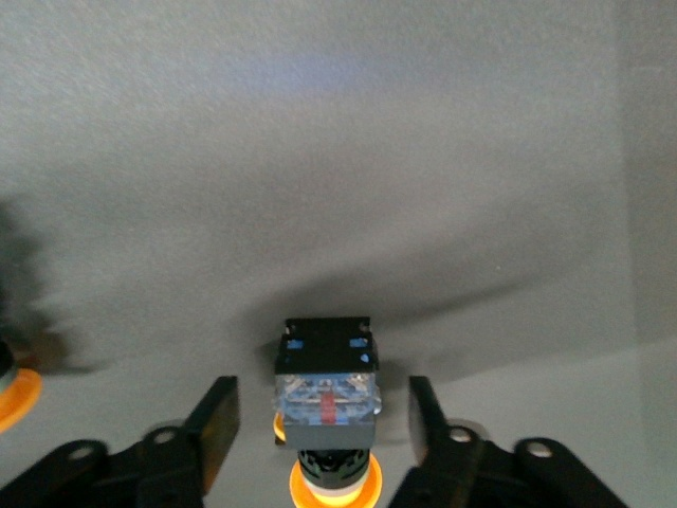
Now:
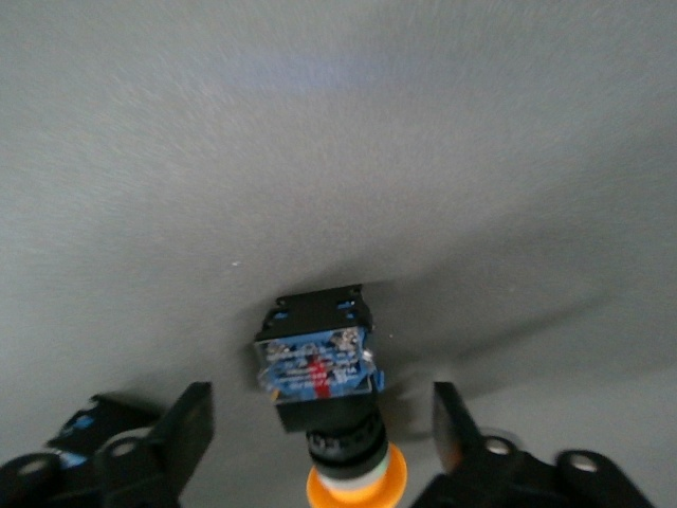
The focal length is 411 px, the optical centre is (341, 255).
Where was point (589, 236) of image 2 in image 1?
[203, 178]
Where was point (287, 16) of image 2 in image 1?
out of view
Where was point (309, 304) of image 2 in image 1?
moved
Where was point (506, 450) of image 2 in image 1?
on the gripper
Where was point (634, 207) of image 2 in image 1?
[242, 153]
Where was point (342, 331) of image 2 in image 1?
moved
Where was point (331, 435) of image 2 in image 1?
moved
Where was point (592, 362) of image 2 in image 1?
[237, 311]
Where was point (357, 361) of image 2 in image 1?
moved
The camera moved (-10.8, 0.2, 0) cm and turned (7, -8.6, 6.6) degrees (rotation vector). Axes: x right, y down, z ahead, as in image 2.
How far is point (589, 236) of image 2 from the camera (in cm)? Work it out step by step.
Same point in image 1: (203, 178)
Lens distortion: small
With the camera's turn undone = (203, 178) rotated by (-7, 8.6, -6.6) degrees = (265, 243)
Parallax in x = 265 - 589 = -324 px
Pixels from centre = 265 - 341 = -76 px
Depth = (focal length * move right - pixels from centre * move ahead) / parallax = (411 * (-10.8) - (-76) * 0) / (-324) = (-4438.8 - 0) / (-324) = -4438.8 / (-324) = 13.7 cm
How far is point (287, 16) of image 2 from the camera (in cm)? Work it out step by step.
Same point in image 1: out of view, so can't triangulate
Depth by eye: about 11.7 cm
